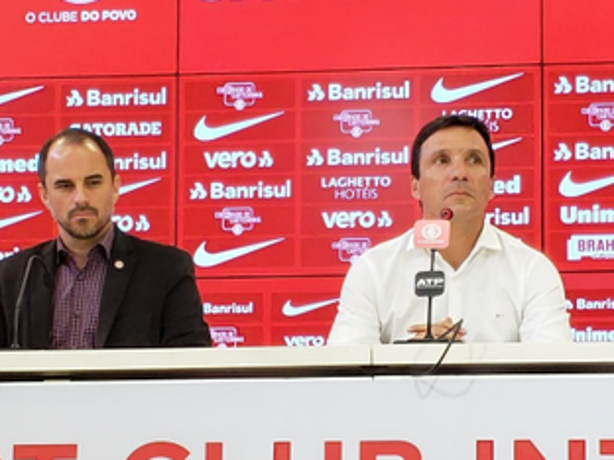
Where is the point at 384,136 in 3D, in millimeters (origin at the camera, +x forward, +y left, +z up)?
(4402, -226, 271)

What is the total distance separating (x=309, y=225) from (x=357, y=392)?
6.91 ft

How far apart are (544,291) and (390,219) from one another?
1177mm

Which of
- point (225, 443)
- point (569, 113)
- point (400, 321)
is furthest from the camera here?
point (569, 113)

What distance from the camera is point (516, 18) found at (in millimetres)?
4389

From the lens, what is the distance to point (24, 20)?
15.1 ft

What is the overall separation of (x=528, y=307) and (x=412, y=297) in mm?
248

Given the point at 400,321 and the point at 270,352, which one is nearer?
the point at 270,352

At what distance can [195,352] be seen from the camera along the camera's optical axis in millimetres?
2370

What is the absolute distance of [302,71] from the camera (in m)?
4.45

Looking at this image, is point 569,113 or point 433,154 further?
point 569,113

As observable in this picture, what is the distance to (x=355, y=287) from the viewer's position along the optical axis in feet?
10.6

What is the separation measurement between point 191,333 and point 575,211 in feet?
4.49

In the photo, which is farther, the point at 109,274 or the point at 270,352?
the point at 109,274

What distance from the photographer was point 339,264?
14.3 feet

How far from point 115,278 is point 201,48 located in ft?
4.28

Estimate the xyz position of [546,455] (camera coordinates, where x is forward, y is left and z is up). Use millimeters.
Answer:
(2238, -354, -334)

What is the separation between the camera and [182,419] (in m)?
2.34

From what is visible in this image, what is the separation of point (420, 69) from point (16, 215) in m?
1.26

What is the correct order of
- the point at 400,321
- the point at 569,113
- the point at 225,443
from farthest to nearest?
1. the point at 569,113
2. the point at 400,321
3. the point at 225,443

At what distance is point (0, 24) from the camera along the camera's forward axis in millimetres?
4591

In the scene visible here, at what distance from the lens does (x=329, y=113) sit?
443 centimetres

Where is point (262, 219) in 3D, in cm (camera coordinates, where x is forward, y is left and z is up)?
(441, 13, 3)
